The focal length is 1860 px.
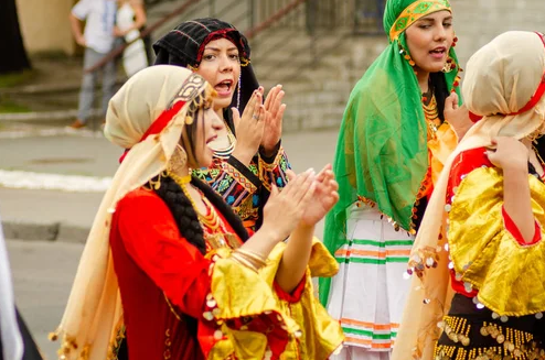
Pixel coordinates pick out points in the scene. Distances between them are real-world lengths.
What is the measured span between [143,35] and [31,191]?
8796 millimetres

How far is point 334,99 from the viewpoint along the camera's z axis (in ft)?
88.3

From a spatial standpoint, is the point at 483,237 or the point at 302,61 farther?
the point at 302,61

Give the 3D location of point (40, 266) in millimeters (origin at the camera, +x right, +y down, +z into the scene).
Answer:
(-1840, 690, 14755)

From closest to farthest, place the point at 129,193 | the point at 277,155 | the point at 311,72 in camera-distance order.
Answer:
1. the point at 129,193
2. the point at 277,155
3. the point at 311,72

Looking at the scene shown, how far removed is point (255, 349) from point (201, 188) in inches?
30.8

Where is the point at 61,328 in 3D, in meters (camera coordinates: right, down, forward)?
(-0.63, 0.45, 5.58)

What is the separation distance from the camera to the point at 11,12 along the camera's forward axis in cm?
3365

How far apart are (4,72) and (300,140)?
458 inches

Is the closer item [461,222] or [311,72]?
[461,222]

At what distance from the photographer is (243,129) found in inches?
289

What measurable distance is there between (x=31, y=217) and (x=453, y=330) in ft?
35.6

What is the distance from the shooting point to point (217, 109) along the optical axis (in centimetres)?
751

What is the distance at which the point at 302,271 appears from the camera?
571 cm

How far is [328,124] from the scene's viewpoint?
26373mm

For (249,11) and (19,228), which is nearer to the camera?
(19,228)

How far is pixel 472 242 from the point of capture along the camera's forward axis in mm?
6104

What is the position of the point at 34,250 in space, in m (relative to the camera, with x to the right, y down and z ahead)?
(-2.03, 0.60, 15.88)

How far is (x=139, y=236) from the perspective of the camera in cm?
530

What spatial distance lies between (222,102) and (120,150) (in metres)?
15.9

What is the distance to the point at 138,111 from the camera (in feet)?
18.3

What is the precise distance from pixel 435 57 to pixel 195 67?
1.52 metres

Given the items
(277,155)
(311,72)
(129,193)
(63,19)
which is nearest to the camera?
(129,193)
